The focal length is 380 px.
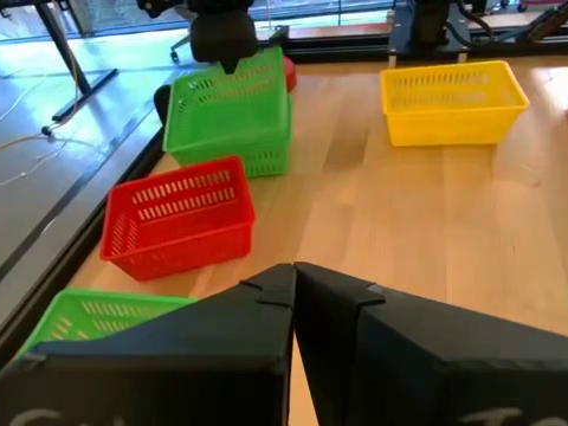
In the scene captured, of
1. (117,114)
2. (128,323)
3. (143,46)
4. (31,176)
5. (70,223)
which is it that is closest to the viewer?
(128,323)

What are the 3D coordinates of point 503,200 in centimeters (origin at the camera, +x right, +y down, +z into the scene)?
(22.7, -1.3, 41.3)

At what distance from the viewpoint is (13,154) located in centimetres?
222.3

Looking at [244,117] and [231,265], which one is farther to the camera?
[244,117]

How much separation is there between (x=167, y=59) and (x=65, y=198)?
1565 mm

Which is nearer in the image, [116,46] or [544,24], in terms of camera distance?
[544,24]

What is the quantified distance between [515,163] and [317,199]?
228mm

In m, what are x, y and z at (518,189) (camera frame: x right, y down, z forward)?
(0.248, -0.024, 0.422)

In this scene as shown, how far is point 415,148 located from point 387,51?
10.44 inches

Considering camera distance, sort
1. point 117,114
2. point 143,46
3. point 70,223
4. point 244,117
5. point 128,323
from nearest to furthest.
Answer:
point 128,323 < point 244,117 < point 70,223 < point 117,114 < point 143,46

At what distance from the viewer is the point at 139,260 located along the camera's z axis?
1.212ft

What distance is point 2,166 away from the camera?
7.027 ft

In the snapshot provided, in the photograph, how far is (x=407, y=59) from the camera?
66.0 centimetres

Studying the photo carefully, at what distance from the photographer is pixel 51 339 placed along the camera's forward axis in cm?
31.7

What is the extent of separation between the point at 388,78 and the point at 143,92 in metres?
2.383

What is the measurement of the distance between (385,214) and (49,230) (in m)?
1.741

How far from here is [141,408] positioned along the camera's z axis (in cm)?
3.8

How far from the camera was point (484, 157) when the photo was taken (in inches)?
18.35

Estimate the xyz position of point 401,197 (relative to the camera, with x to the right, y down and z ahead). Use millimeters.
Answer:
(130, -18, 436)

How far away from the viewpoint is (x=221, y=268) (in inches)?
15.64

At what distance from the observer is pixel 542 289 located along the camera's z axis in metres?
0.338

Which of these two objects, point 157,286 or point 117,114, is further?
point 117,114

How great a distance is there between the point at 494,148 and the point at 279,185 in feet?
0.856
